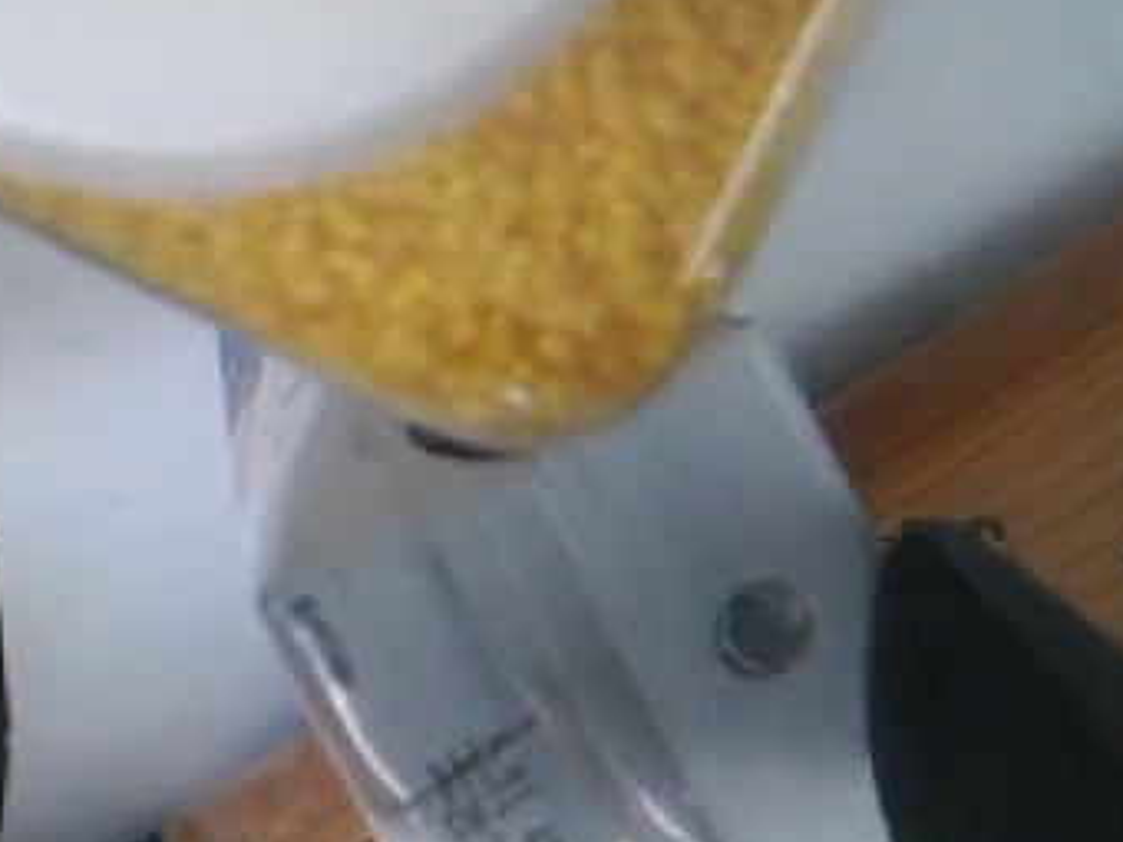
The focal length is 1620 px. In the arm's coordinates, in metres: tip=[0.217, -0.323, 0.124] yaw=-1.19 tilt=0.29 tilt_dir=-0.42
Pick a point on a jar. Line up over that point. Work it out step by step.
Jar: at (510, 275)
Going straight down, the gripper lands at: (444, 637)
Gap right in the picture ≈ -0.005 m, after correcting for the viewing angle (in raw pixels, the point is right of the landing spot)
Gap up in the picture ≈ 0.033 m
Picture right, in the arm's axes = (cos(yaw), sin(yaw)) = (cos(-1.19), sin(-1.19)) = (0.372, -0.928)
Picture up, in the arm's axes = (-sin(yaw), cos(yaw)) = (0.928, 0.372)
Move = gap right × picture right + gap up × picture up = -0.005 × (0.372, -0.928) + 0.033 × (0.928, 0.372) = (0.029, 0.017) m
New position = tip + move = (0.217, -0.323) + (0.029, 0.017) = (0.246, -0.306) m
Distance to move = √(0.029² + 0.017²) = 0.034 m
Lined up to begin with (within 0.02 m)? 0.034 ≥ 0.02, so no
